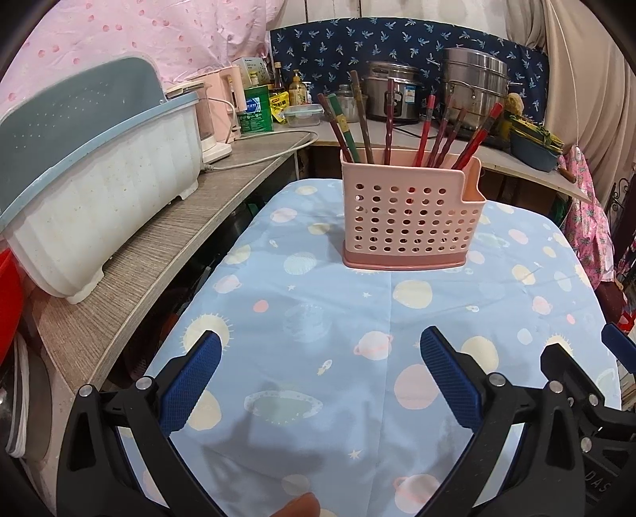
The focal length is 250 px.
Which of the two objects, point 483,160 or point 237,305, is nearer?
point 237,305

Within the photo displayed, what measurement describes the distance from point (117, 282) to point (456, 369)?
1.193 ft

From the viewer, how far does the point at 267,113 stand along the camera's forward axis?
0.71 meters

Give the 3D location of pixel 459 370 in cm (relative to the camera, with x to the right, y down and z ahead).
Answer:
(5.1, 4.1, 7.2)

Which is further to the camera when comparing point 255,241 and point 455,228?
point 255,241

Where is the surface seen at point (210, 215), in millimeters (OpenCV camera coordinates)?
(-164, -64, 340)

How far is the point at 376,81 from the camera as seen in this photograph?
74.8cm

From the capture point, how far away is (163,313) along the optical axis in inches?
20.05

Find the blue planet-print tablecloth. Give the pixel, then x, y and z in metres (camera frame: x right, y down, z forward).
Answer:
(338, 318), at (0.022, 0.069, 0.271)

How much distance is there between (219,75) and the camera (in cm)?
51.1

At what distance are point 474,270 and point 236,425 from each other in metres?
0.36

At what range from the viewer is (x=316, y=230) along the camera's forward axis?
0.40 meters

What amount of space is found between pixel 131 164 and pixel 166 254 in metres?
0.14

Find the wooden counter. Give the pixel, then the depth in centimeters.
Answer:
[159, 255], 28.1 centimeters

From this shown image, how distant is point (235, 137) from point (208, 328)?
0.63m

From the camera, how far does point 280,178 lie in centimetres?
70.3

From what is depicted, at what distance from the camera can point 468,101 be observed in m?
0.60

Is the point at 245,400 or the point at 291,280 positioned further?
the point at 291,280

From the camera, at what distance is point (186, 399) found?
7.1cm

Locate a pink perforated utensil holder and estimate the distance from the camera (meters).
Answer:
[410, 223], 0.273 meters
